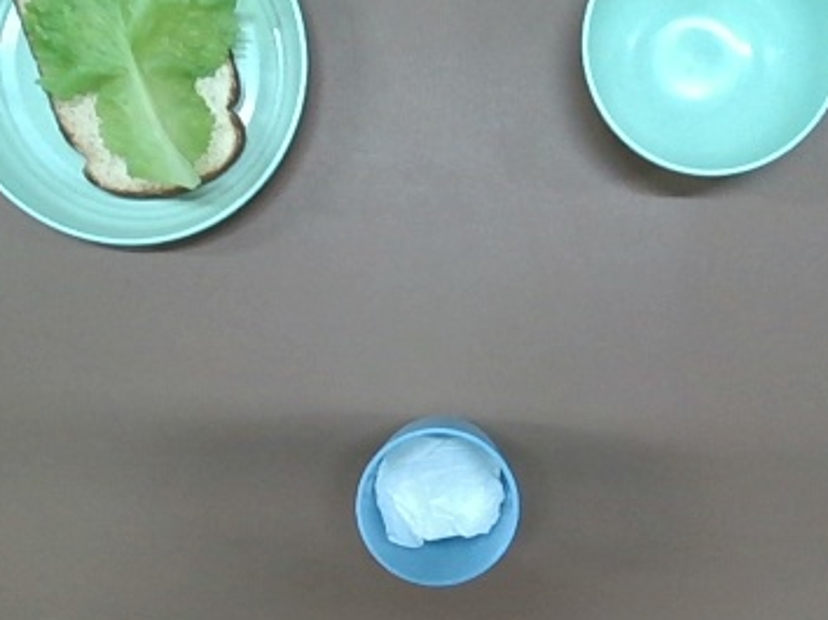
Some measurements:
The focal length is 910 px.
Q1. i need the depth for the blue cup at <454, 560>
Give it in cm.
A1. Close to 47.6 cm.

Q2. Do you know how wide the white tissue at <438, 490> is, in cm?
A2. I'd estimate 6.4 cm.

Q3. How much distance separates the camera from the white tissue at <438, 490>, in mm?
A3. Approximately 482 mm.

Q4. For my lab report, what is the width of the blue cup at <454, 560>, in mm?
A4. Approximately 85 mm.

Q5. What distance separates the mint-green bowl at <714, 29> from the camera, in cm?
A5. I'd estimate 49.5 cm.

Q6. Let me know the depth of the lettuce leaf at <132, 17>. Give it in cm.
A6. Approximately 47.4 cm.

